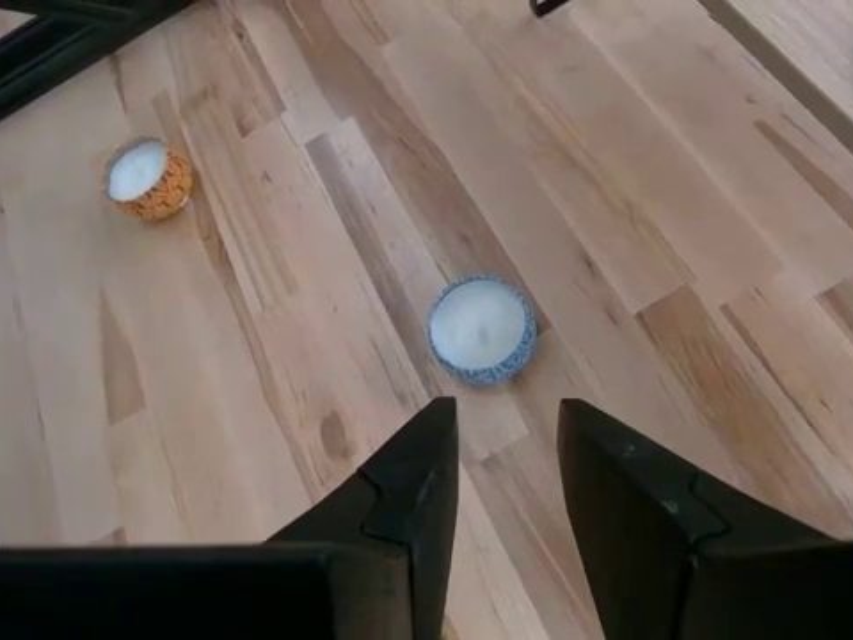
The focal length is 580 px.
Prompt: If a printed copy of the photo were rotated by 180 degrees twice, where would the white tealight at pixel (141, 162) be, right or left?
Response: Left

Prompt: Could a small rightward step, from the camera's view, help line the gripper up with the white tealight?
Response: No

